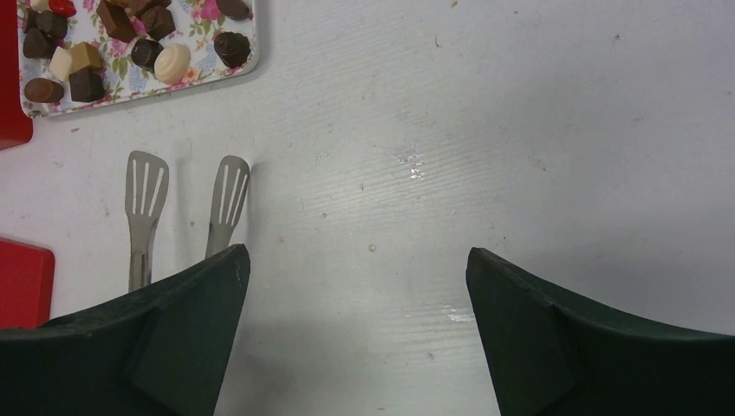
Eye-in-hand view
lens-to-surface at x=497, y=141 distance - 25.3 cm
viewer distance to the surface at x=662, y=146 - 22.2 cm
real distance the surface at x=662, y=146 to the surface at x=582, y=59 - 7.2 cm
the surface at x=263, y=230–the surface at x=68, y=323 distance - 24.3 cm
